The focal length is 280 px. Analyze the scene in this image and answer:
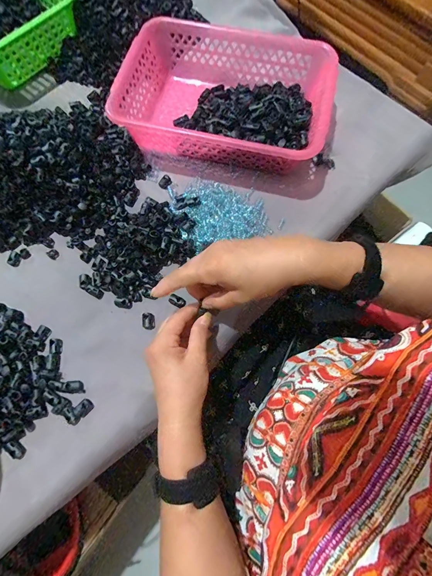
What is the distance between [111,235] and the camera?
1.332 feet

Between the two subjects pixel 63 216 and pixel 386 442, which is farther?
pixel 63 216

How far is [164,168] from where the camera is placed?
1.495 feet

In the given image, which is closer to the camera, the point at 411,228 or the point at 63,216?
the point at 63,216

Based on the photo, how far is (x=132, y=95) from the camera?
43.9cm

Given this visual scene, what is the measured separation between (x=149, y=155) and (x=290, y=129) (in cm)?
22.1

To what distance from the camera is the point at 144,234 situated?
1.284 ft

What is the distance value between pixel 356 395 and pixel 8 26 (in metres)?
0.806

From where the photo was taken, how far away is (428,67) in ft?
3.195

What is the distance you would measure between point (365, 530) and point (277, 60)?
1.955 ft

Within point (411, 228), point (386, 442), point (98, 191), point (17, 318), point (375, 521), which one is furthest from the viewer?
point (411, 228)

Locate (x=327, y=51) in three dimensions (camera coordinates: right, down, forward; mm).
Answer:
(171, -363, 433)

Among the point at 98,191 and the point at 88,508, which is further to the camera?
the point at 88,508

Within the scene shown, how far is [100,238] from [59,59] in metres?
0.365

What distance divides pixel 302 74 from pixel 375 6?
0.928 metres

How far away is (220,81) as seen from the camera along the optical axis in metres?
0.503

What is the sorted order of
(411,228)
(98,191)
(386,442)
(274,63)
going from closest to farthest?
(386,442) → (98,191) → (274,63) → (411,228)

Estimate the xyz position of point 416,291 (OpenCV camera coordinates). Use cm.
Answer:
(22.9, 0.4, 32.2)

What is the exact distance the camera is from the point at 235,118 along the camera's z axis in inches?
15.96

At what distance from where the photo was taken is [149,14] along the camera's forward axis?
0.512 m

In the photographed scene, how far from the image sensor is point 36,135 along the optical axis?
0.404m

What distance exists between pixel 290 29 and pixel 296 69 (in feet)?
0.767

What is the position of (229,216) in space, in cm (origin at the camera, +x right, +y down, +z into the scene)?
(2.0, -10.6, 41.4)
